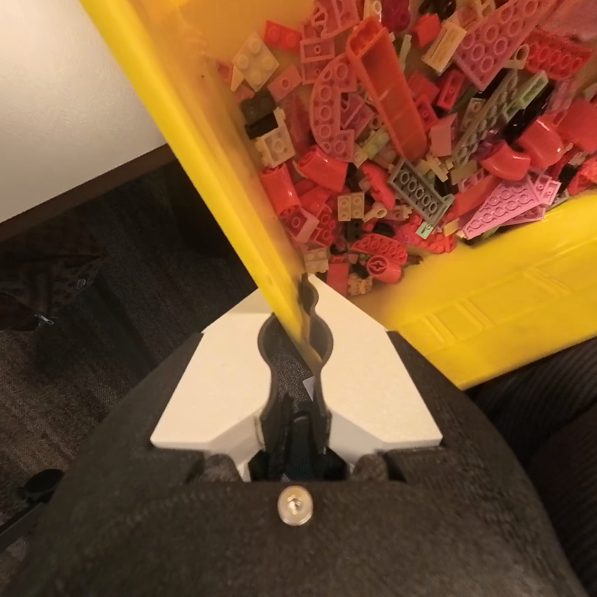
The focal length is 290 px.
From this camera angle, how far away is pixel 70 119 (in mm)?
147

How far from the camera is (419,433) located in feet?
0.212

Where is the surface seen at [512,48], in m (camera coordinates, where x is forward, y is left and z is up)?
(0.154, -0.110, 0.128)

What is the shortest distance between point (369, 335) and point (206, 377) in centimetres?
5.1

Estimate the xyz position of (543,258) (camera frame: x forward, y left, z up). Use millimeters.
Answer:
(198, -166, 26)

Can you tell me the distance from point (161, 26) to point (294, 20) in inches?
3.44

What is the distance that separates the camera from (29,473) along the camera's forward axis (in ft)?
3.296

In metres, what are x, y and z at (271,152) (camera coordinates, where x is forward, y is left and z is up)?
(0.164, 0.015, 0.080)

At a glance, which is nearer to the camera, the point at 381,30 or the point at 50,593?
the point at 50,593

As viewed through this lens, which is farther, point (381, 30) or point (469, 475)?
point (381, 30)

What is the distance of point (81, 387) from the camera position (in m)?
0.924

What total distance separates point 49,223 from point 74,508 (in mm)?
618

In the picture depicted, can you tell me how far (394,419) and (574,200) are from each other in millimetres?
261

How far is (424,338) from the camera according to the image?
0.191 metres

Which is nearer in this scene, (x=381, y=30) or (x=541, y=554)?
(x=541, y=554)

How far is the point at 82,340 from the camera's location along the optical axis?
0.878 meters

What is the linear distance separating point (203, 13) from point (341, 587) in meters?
0.191

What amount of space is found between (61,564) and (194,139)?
8.7 cm

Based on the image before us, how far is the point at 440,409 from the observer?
2.77 inches

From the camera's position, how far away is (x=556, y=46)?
0.536ft

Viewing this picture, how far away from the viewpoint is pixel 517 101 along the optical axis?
174 mm
